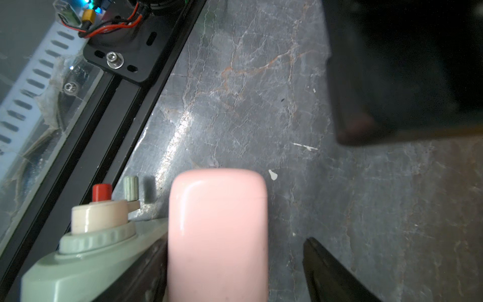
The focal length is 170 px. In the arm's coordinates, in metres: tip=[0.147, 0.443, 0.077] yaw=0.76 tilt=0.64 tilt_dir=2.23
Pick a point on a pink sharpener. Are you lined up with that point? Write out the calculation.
Pink sharpener: at (218, 209)
Spot straight below the gripper: (237, 246)
Offset right in the image ≈ -0.010 m
Offset up in the image ≈ 0.021 m
Image right, in the arm's axes = (cos(yaw), sin(yaw)) = (cos(0.76), sin(0.76)) = (0.725, 0.689)
Image up, in the arm's axes = (-sin(yaw), cos(yaw)) = (-0.689, 0.725)
Move = offset right × image right + offset up × image up = -0.010 × (0.725, 0.689) + 0.021 × (-0.689, 0.725) = (-0.022, 0.008) m
Goal = tip + move = (0.147, 0.443) + (-0.022, 0.008) = (0.125, 0.451) m
Distance to move = √((-0.022)² + 0.008²) = 0.023 m
Lined up (within 0.02 m)? 0.023 ≥ 0.02, so no
